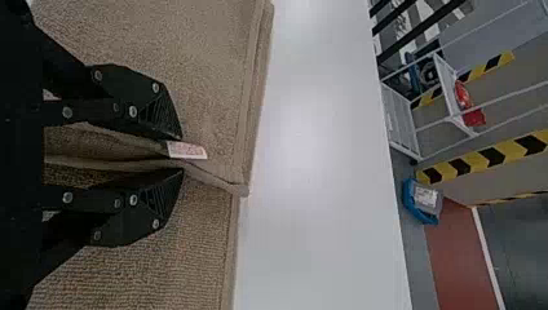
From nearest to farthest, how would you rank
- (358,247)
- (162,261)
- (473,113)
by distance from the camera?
(162,261), (358,247), (473,113)

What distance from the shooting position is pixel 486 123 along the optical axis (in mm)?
1766

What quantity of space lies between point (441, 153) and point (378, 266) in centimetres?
196.4

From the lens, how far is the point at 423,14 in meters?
3.94

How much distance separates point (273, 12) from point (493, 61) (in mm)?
2164

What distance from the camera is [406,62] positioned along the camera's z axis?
258.8 centimetres

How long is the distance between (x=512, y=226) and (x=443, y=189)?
1586 mm

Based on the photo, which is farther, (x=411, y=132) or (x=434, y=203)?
(x=411, y=132)

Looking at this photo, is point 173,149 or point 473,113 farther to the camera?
point 473,113

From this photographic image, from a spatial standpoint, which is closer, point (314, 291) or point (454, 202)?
point (314, 291)

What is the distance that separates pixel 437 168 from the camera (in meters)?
1.97

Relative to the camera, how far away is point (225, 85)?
0.26 m

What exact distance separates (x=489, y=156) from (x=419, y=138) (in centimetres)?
48.4

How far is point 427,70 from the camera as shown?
234.1 cm

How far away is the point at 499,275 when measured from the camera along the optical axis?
2.35 m

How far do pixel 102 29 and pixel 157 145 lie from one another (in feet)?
0.35

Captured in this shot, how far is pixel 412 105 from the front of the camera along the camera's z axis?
7.546ft

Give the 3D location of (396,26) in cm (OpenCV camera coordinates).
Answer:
(130.9, -141.5, 309.4)

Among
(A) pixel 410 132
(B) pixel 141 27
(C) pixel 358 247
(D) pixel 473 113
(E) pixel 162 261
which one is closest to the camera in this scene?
(E) pixel 162 261

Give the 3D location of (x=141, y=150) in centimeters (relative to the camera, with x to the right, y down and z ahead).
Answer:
(-8.9, -0.2, 18.2)

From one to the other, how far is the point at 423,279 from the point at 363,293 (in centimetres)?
176.7

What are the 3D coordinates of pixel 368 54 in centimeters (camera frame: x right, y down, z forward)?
(15.9, -17.3, 48.9)

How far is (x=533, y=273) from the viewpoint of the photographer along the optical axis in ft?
9.16
